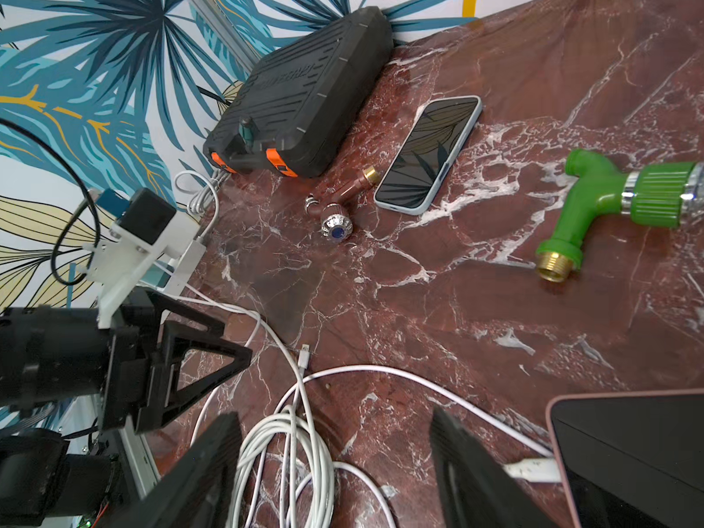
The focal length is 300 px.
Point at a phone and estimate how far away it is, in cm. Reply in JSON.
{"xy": [412, 180], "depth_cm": 34.1}
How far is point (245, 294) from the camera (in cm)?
44.7
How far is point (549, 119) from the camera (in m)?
0.287
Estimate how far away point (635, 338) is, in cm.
18.6
